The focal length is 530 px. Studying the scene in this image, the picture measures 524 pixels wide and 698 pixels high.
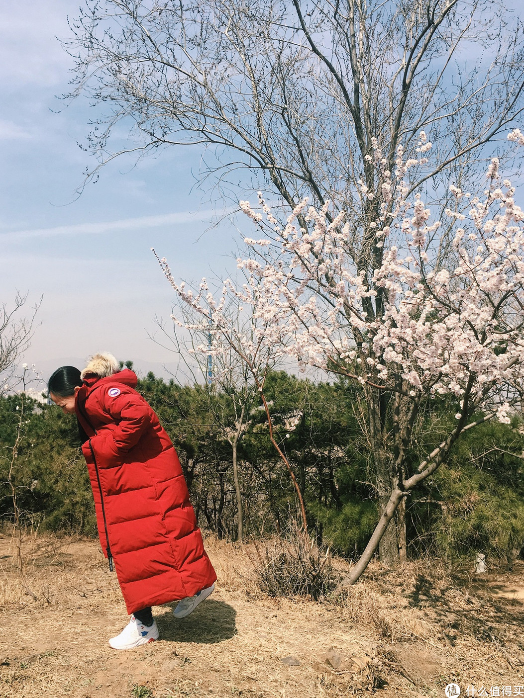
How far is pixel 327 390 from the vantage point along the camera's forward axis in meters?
6.43

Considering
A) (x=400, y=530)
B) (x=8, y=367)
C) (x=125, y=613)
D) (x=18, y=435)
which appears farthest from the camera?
(x=8, y=367)

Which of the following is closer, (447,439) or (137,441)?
(137,441)

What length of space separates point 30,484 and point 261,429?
2.87 metres

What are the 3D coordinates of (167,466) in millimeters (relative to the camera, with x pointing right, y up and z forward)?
(-492, -613, 2771)

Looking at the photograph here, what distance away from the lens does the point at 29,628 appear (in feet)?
10.6

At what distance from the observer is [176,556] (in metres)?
2.66

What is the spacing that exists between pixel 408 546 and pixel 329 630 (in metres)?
2.88

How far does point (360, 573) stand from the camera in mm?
4150

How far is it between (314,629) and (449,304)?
2.33 m

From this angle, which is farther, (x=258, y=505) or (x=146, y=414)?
(x=258, y=505)

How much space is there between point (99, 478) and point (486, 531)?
14.3 feet

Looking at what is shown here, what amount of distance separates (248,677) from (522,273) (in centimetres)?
277

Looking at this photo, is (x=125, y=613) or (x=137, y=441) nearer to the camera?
(x=137, y=441)

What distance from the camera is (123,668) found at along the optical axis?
2.64m

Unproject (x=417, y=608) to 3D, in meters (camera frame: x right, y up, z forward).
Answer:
(1.29, -2.15, 4.39)

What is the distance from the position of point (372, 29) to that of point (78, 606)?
20.2ft

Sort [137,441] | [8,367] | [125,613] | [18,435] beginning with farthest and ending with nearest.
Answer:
[8,367] > [18,435] > [125,613] > [137,441]

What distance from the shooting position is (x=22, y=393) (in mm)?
6492

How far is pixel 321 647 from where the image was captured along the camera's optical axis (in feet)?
10.0

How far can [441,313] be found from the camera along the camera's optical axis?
12.6ft

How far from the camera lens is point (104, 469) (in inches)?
105

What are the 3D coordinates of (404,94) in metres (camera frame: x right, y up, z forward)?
(1.50, 2.68, 5.56)
